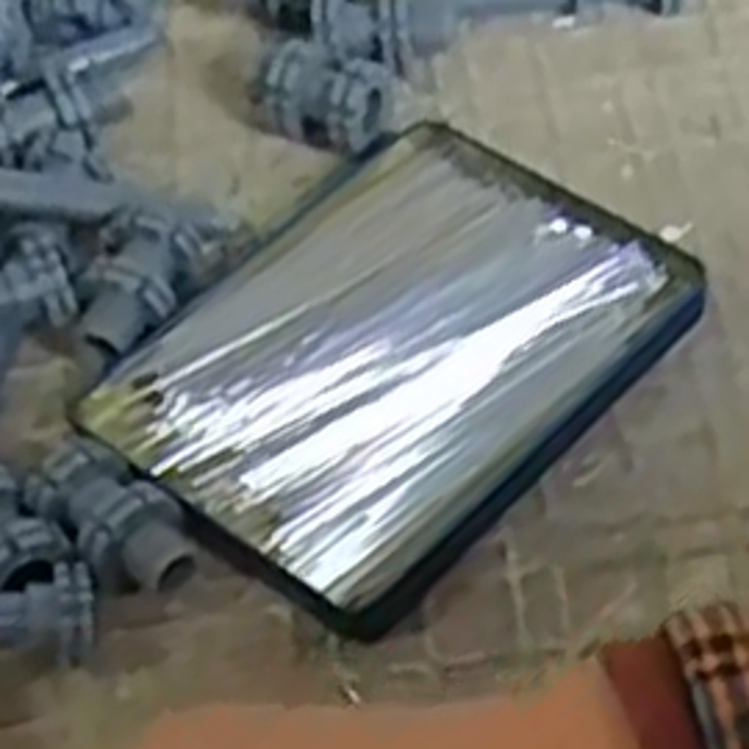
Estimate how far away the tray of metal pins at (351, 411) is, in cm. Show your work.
Edge pixels: (572, 190), (220, 550)
Physical span ~ 12.1 cm
Span in the image = sqrt((572 - 220)**2 + (550 - 190)**2) = 503 px
Focal length ~ 1730 px
Depth = focal length * physical span / span in the image = 1730 * 12.1 / 503 = 41.6 cm
